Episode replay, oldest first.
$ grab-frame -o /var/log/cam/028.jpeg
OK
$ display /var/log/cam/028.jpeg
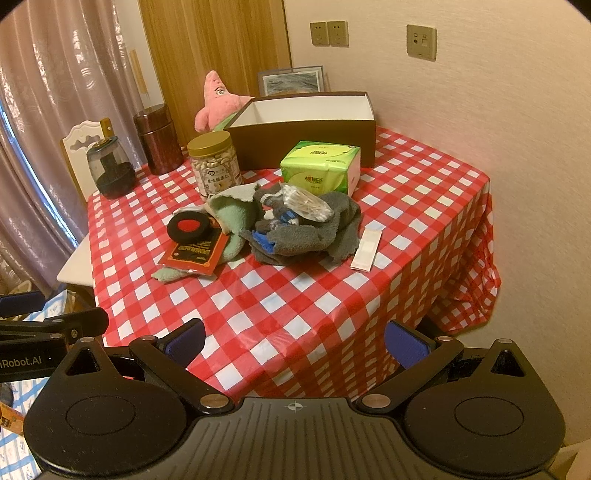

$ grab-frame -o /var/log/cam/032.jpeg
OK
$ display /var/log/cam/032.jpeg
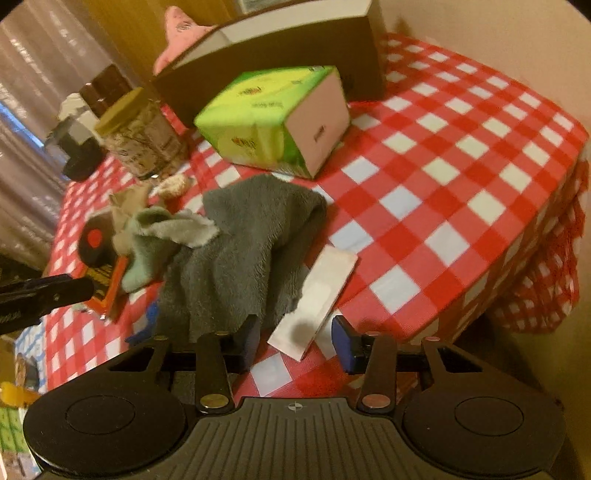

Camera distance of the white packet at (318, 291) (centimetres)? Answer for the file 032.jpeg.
Approximately 20.7 cm
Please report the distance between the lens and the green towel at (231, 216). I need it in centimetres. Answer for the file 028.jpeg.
Approximately 43.1 cm
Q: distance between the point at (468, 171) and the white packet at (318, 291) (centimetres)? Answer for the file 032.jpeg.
Approximately 17.9 cm
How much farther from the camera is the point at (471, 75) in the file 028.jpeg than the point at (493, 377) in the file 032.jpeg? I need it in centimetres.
37.5 cm
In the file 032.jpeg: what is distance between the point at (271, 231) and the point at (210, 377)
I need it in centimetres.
Approximately 13.5 cm
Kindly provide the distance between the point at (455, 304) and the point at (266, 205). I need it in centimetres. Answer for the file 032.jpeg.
Approximately 15.9 cm
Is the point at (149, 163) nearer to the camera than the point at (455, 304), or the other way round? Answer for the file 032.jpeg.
The point at (455, 304)
